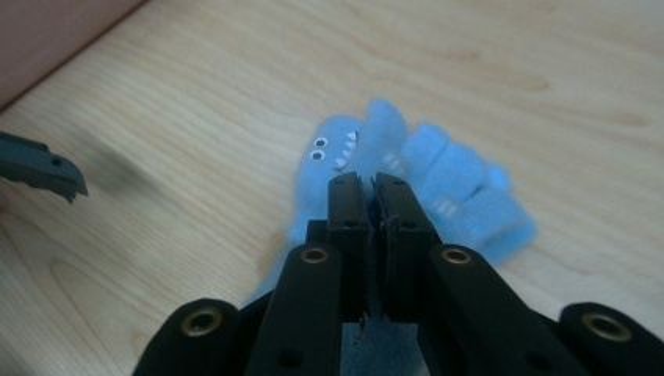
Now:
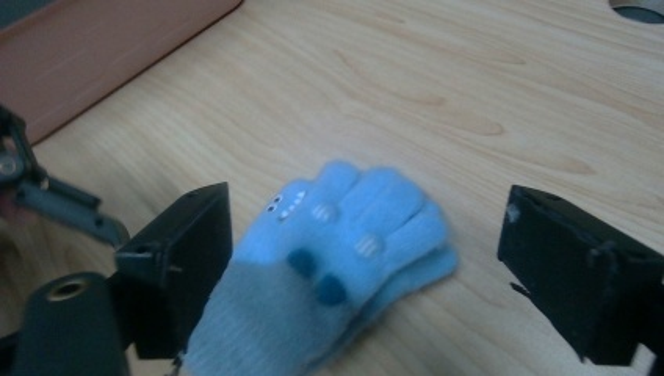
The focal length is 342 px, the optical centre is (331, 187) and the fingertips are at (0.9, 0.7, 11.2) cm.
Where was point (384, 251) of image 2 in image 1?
[465, 215]
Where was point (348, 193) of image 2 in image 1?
[405, 148]
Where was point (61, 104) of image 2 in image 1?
[2, 77]
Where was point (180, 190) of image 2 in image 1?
[189, 176]
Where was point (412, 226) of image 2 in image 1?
[485, 197]
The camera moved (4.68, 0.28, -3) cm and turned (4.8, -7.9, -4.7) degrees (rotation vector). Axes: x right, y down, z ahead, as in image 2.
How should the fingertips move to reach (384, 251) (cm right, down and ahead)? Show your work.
Match in image 1: (465, 215)
Lens distortion: small
With the camera's turn undone = (465, 215) rotated by (-4.8, 7.9, 4.7) degrees = (521, 261)
Disparity in x = 521 - 384 = 137 px
Pixels from centre = 521 - 331 = 190 px
Depth = (focal length · move right - pixels from centre · move ahead) / disparity = (342 · 4.68 - 190 · (-3)) / 137 = (1600.56 - (-570)) / 137 = 2170.56 / 137 = 15.8 cm
Right of the camera = (x - centre x) · depth / focal length = (384 - 331) · 15.8 / 342 = 2.4 cm
Down from the camera = (y - centre y) · depth / focal length = (251 - 187) · 15.8 / 342 = 3.0 cm
From the fingertips = (right, down, depth) - fingertips = (2.4, 3.0, 15.8) - (0.9, 0.7, 11.2) = (1.5, 2.3, 4.6) cm
Between the fingers? no
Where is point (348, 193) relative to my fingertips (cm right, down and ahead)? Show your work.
Match in image 1: (405, 148)
Lens distortion: small
With the camera's turn undone = (405, 148) rotated by (-4.8, 7.9, 4.7) degrees = (458, 184)
Disparity in x = 458 - 348 = 110 px
Pixels from centre = 458 - 331 = 127 px
Depth = (focal length · move right - pixels from centre · move ahead) / disparity = (342 · 4.68 - 127 · (-3)) / 110 = (1600.56 - (-381)) / 110 = 1981.56 / 110 = 18.0 cm
Right of the camera = (x - centre x) · depth / focal length = (348 - 331) · 18.0 / 342 = 0.9 cm
Down from the camera = (y - centre y) · depth / focal length = (193 - 187) · 18.0 / 342 = 0.3 cm
From the fingertips = (right, down, depth) - fingertips = (0.9, 0.3, 18.0) - (0.9, 0.7, 11.2) = (0.0, -0.4, 6.8) cm
Between the fingers? no
